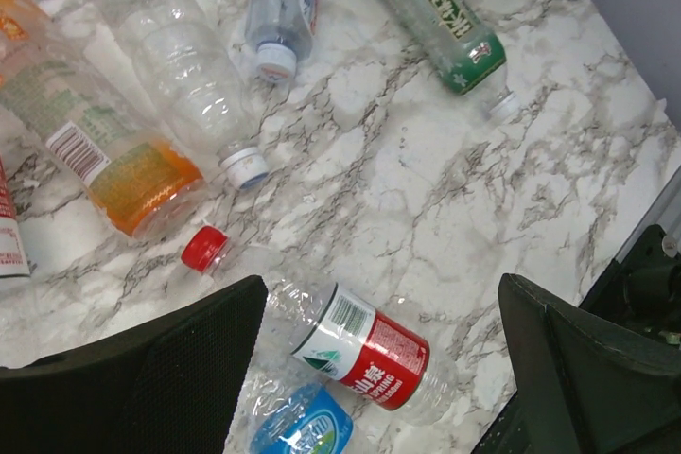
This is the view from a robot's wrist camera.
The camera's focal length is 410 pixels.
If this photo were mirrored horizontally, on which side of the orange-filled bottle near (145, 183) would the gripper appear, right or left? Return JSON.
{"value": "left"}
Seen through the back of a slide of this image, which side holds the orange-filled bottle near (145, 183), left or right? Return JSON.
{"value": "right"}
